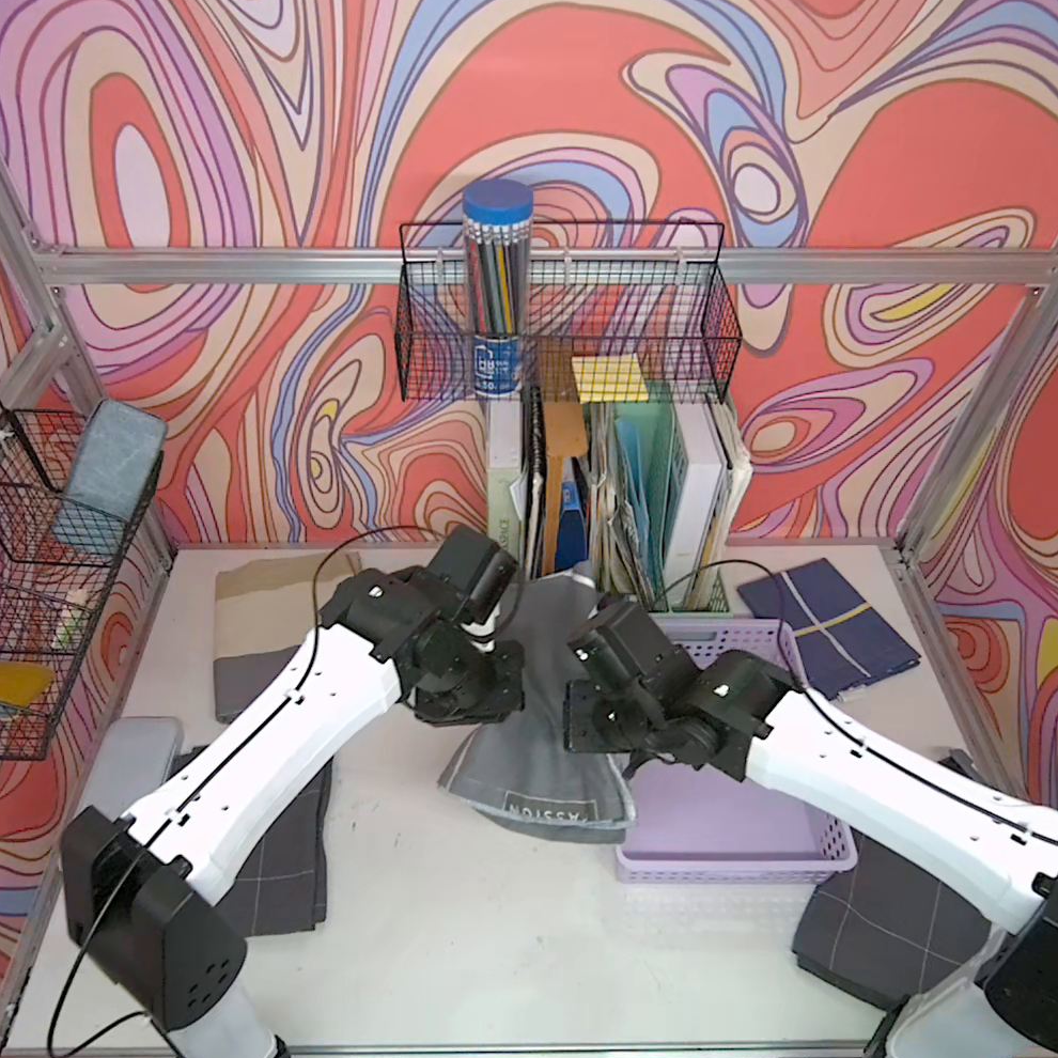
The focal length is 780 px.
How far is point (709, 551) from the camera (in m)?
1.026
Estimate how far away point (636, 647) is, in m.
0.589
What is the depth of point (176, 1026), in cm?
45.6
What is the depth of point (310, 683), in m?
0.503
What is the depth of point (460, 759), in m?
0.763
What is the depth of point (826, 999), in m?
0.813
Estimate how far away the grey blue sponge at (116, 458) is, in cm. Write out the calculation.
True size: about 11.5 cm
Edges: (99, 509), (134, 406)
Size in the image = sqrt((134 - 99)^2 + (509 - 406)^2) = 109 px
Distance from the camera = focal length * true size / size in the image = 780 * 11.5 / 109 = 82.3 cm
